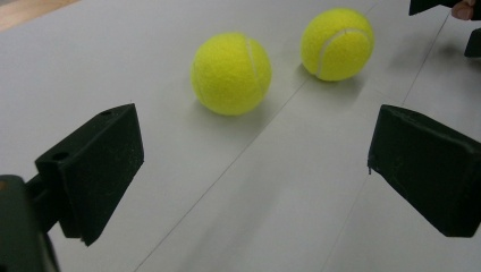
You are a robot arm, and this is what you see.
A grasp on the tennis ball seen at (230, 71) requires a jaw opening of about 2.4 inches.
